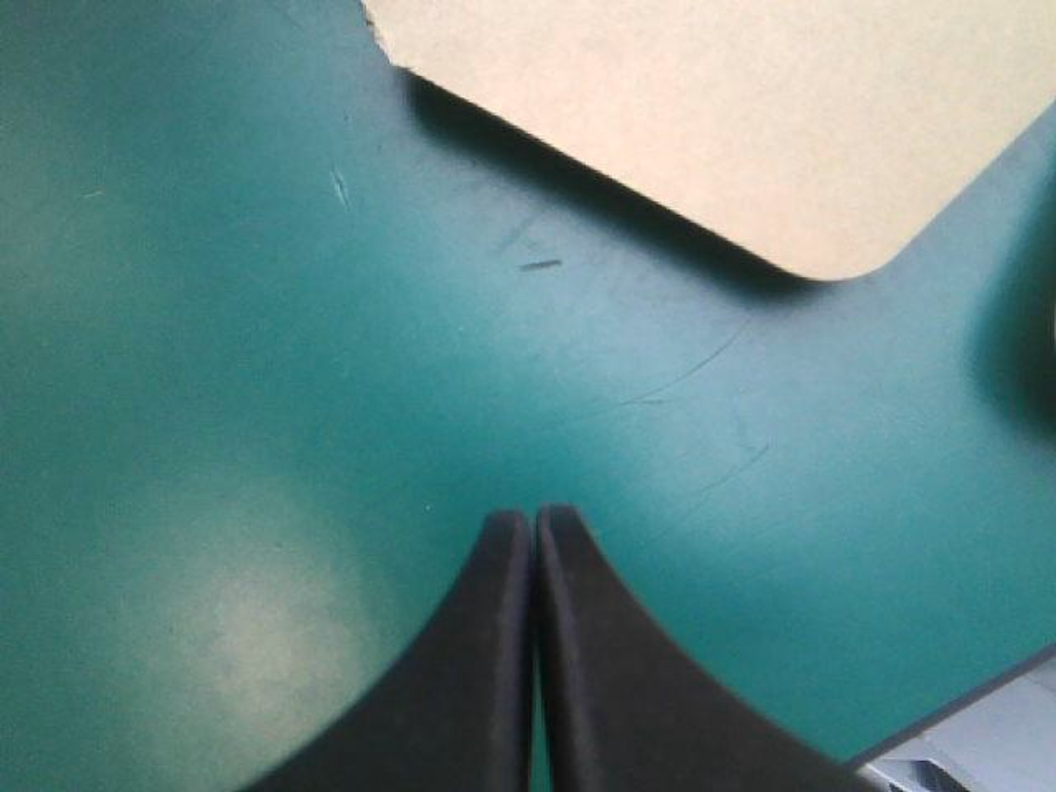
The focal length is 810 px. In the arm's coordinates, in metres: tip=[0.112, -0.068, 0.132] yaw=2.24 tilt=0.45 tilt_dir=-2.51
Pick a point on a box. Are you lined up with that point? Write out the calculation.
Box: pixel (710, 116)
Going straight down, the gripper lands at: (524, 519)
Offset right in the image ~ 0.044 m
Offset up in the image ~ 0.090 m
Image right, in the arm's axes = (cos(yaw), sin(yaw)) = (cos(2.24), sin(2.24)) = (-0.620, 0.784)
Image up, in the arm's axes = (-sin(yaw), cos(yaw)) = (-0.784, -0.620)
Move = offset right * image right + offset up * image up = 0.044 * (-0.620, 0.784) + 0.090 * (-0.784, -0.620) = (-0.098, -0.021) m
New position = tip + move = (0.112, -0.068) + (-0.098, -0.021) = (0.014, -0.089) m
Distance to move = sqrt((-0.098)**2 + (-0.021)**2) = 0.100 m
Lined up (within 0.02 m)? 0.100 >= 0.02, so no
